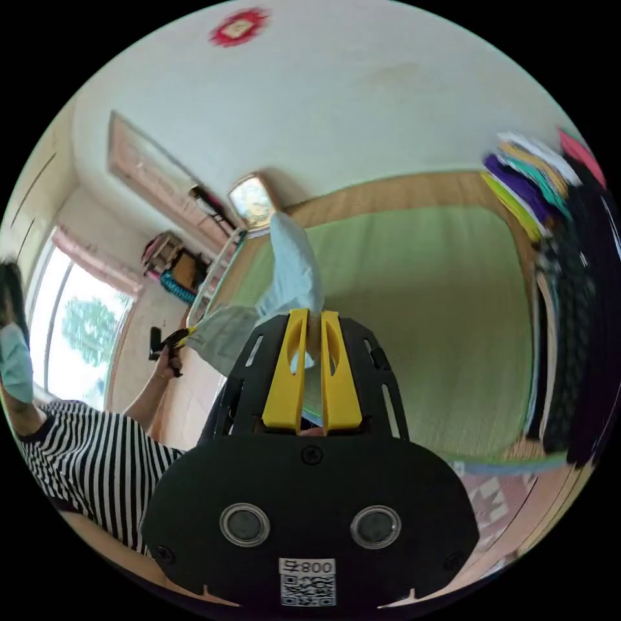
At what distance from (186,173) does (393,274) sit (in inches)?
63.81

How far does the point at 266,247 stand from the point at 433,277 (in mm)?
888

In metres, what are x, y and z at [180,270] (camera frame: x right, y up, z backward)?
(-1.948, 0.657, -2.194)

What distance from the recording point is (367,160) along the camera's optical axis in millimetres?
638

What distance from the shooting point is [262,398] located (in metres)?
0.066

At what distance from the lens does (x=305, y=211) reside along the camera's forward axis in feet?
3.096

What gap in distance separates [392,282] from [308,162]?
0.793 meters

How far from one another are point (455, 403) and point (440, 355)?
0.106 meters

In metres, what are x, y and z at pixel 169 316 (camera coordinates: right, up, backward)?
(-2.676, -0.029, -2.752)

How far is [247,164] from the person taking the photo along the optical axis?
823 millimetres

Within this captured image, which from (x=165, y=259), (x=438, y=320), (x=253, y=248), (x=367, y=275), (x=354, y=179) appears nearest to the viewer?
(x=438, y=320)

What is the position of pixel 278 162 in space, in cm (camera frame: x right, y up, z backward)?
(-19.1, 83.6, -78.1)

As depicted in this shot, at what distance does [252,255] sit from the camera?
3.487ft

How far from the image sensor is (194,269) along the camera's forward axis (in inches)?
93.59

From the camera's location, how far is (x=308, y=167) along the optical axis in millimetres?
773

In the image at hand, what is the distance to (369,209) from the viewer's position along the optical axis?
0.658 meters

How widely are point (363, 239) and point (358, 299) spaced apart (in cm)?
24.8

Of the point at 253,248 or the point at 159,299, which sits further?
the point at 159,299

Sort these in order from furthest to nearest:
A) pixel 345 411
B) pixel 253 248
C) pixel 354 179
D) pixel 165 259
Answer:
1. pixel 165 259
2. pixel 253 248
3. pixel 354 179
4. pixel 345 411

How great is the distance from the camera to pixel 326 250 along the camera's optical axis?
675 millimetres

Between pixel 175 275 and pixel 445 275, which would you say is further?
pixel 175 275

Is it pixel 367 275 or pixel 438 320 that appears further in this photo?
pixel 367 275

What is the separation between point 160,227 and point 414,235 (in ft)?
9.998
